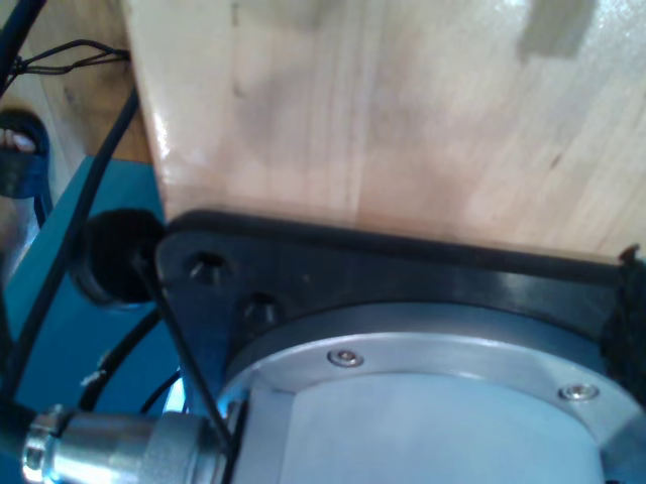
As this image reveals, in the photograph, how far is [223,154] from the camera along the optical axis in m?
0.129

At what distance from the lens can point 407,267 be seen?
0.441 feet

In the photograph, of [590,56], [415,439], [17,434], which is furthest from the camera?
[17,434]

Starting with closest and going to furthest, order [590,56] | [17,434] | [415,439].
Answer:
[590,56], [415,439], [17,434]

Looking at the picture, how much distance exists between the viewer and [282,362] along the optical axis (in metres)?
0.147

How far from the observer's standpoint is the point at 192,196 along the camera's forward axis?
139mm

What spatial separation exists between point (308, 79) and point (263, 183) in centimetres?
2.8

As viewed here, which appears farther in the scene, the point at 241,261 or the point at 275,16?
the point at 241,261

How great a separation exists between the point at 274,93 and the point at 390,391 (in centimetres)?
6.9

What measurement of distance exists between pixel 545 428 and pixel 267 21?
4.07 inches

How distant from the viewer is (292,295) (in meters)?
0.147

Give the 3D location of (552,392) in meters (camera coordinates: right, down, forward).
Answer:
(0.054, 0.034, 0.143)

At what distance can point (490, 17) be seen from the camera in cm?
10.0

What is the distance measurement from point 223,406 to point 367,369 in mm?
47

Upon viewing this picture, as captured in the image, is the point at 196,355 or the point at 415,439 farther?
the point at 196,355

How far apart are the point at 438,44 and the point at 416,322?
0.057 m

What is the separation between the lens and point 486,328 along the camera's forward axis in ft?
0.427

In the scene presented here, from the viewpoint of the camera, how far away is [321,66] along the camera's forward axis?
0.111 m

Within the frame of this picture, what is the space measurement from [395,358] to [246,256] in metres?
0.041

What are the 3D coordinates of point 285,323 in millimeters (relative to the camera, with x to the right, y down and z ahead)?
(-8, 18, 144)

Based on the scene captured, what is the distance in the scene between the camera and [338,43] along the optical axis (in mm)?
108

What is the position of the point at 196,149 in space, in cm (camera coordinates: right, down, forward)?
(-2.6, -2.0, 12.9)
